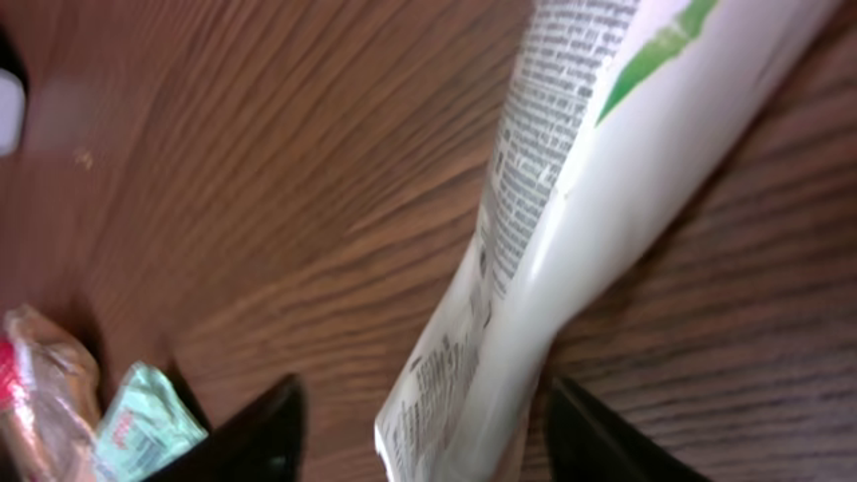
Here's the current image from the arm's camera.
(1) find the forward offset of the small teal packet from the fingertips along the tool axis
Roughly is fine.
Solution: 5 inches forward.
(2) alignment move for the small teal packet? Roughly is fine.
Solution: The offset is 7 inches to the left and 6 inches down.
